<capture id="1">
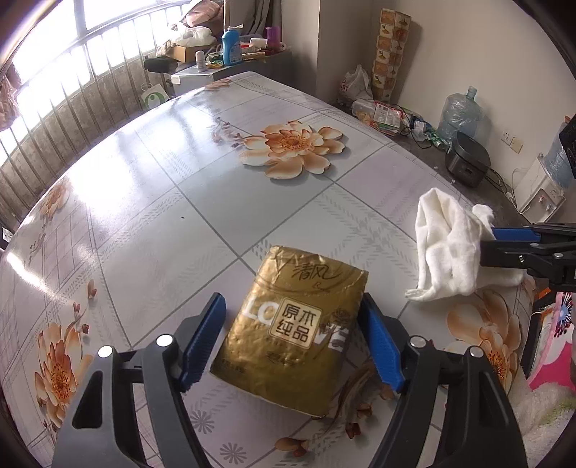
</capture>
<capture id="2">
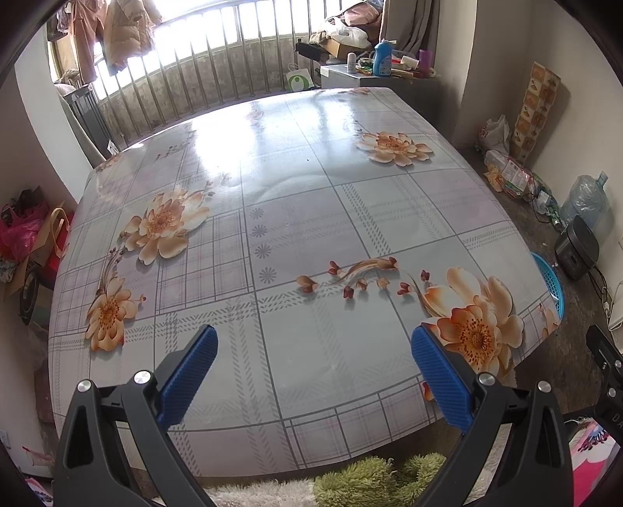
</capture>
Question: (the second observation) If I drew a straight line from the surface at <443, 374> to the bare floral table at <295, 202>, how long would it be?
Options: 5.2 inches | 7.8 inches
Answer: 7.8 inches

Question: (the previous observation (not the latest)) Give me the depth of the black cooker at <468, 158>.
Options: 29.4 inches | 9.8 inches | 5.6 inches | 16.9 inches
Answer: 29.4 inches

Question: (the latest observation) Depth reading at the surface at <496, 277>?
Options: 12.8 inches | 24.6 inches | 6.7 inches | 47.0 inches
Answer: 6.7 inches

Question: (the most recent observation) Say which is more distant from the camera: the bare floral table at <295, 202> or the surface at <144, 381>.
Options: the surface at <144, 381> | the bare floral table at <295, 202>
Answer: the bare floral table at <295, 202>

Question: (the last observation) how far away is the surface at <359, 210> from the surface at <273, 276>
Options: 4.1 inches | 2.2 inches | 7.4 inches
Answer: 4.1 inches

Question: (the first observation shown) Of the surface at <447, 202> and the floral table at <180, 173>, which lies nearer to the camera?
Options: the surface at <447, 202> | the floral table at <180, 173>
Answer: the surface at <447, 202>

